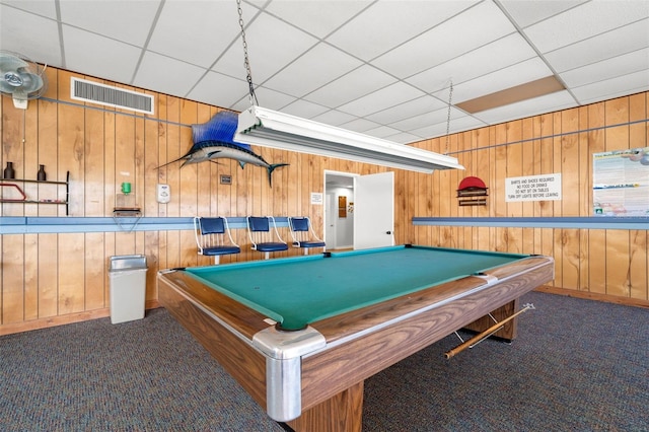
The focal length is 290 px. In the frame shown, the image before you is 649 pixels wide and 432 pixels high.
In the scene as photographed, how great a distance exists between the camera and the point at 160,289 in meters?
1.90

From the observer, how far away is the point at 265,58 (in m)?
2.86

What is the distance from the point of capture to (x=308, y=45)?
266 cm

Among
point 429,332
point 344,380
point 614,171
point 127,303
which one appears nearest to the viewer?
point 344,380

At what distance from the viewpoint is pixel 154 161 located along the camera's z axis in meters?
3.77

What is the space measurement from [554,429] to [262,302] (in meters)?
1.70

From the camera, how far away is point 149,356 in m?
2.42

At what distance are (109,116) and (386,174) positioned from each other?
4444mm

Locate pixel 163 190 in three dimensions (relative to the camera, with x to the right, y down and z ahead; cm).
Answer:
(-207, -33, 378)

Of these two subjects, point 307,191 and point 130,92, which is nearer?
point 130,92

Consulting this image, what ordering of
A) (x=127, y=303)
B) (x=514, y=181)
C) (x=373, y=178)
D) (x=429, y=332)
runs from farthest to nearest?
(x=373, y=178) → (x=514, y=181) → (x=127, y=303) → (x=429, y=332)

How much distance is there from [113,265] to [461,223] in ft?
17.5

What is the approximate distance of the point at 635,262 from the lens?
3.77m

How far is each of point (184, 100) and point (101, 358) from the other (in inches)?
123

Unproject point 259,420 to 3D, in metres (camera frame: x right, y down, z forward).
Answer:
(-0.37, 1.17, 1.68)

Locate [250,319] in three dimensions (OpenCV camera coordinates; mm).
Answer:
(-276, 390, 1104)

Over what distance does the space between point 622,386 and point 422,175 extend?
14.6 feet

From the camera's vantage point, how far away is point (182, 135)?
3.97 meters

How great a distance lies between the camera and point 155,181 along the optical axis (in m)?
3.77

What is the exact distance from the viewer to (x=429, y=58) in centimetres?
287

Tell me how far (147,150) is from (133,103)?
1.83 feet

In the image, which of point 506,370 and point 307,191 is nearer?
point 506,370

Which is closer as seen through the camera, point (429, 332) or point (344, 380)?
point (344, 380)
